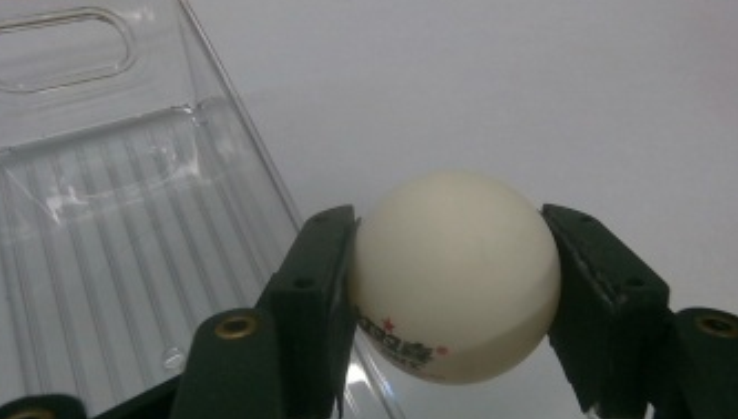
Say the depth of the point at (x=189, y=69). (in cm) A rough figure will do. ~24 centimetres.
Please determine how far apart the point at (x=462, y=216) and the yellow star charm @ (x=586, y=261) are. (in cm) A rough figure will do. This image doesn't seem to have a yellow star charm in it.
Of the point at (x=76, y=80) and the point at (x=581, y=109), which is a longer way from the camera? The point at (x=581, y=109).
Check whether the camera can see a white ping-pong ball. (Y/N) Y.
